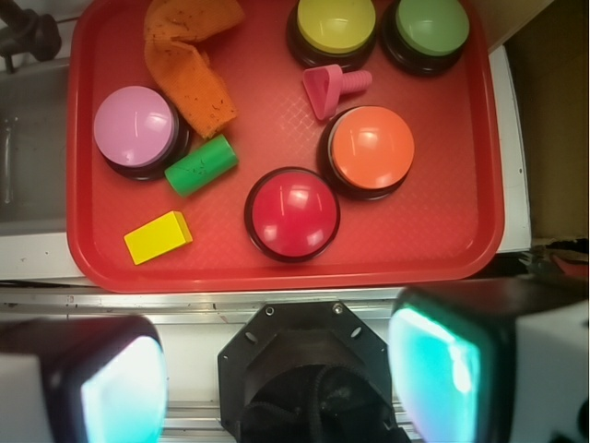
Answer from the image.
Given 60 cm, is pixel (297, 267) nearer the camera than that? Yes
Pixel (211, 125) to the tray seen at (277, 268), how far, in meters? They're about 0.144 m apart.
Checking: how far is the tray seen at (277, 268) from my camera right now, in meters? That's 0.294 m.
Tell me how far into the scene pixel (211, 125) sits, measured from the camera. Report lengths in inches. That's 10.6 in.
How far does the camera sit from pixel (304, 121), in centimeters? Pixel (304, 121) sits about 30.3 cm away.
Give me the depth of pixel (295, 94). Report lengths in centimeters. About 30.5 cm from the camera.
